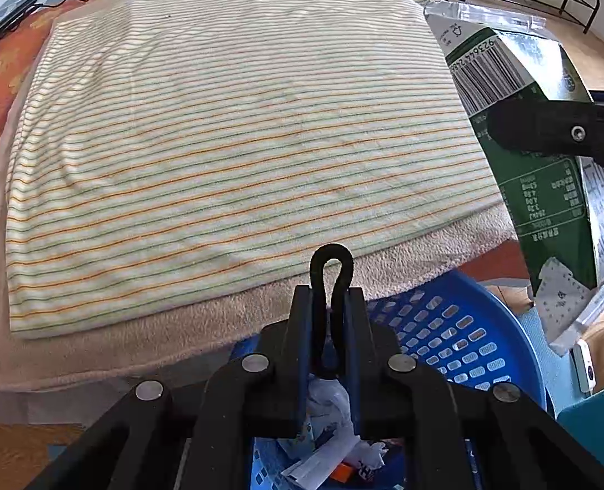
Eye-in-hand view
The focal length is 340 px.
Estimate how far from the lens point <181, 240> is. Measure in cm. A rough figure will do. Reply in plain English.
The camera sees point <181, 240> at a depth of 20 cm.
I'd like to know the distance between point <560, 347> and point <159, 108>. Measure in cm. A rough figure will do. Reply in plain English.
Point <159, 108> lies at a distance from point <560, 347> of about 31 cm.
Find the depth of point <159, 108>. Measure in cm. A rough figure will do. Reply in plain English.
The estimated depth of point <159, 108> from the camera is 25 cm.
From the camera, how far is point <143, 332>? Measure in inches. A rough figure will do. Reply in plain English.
Point <143, 332> appears at a camera distance of 7 in.
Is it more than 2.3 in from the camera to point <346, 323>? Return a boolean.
True
